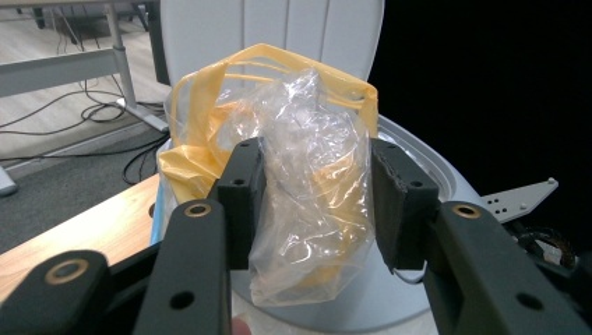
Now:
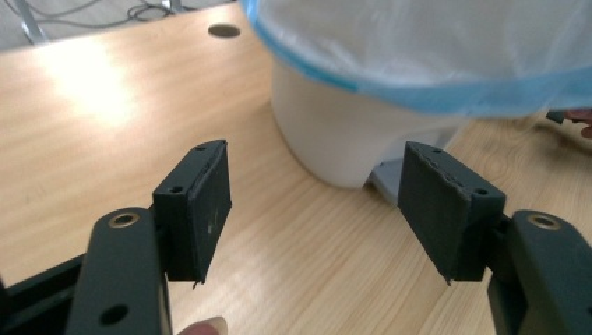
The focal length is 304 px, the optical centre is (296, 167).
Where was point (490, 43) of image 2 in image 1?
out of view
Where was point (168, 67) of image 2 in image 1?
hidden
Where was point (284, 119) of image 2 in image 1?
out of view
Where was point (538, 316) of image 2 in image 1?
on the gripper
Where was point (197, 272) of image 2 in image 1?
on the gripper
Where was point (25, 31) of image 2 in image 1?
out of view
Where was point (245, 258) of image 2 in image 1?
out of view
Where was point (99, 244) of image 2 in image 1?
on the gripper
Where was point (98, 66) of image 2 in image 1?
hidden
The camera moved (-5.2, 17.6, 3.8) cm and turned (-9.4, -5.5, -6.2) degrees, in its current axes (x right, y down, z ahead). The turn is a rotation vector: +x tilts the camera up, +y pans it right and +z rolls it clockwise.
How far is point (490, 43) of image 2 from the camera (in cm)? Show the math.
Same point in image 1: out of view, so can't triangulate
Depth by eye: about 14.8 cm
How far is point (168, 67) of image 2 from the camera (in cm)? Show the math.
Same point in image 1: hidden, so can't triangulate
Depth by eye: about 37.6 cm
